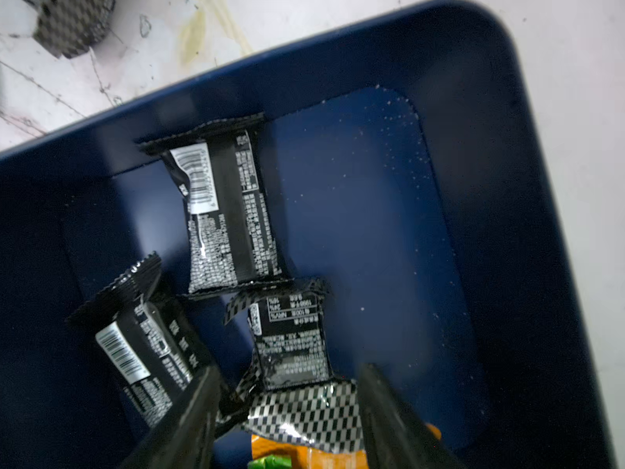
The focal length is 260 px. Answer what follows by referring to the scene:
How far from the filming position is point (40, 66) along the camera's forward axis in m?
0.113

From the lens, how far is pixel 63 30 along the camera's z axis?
96 mm

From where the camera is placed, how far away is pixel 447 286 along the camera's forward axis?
14.3 cm

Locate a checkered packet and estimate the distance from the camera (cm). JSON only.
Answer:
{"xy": [304, 409], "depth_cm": 12.1}

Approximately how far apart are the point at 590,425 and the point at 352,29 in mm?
139

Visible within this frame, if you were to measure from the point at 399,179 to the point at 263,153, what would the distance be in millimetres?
68

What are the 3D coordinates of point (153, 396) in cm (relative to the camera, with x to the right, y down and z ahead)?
(-7.2, 6.8, 11.2)

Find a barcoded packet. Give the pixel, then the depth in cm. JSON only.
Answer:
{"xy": [226, 211], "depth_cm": 10.9}

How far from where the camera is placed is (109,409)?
0.120 meters

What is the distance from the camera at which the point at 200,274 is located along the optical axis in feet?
0.366

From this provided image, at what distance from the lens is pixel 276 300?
0.115 m

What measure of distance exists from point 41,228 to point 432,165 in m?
0.185

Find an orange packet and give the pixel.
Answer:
(319, 457)

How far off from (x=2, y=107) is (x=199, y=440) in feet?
0.554

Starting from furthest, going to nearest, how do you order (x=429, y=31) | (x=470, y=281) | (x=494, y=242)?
1. (x=470, y=281)
2. (x=494, y=242)
3. (x=429, y=31)

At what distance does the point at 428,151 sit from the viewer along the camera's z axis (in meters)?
0.135

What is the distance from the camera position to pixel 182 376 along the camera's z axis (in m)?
0.104

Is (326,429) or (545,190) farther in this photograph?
(326,429)

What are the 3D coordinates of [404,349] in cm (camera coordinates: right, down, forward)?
(4.7, 5.6, 14.4)

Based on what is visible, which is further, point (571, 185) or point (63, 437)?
point (571, 185)
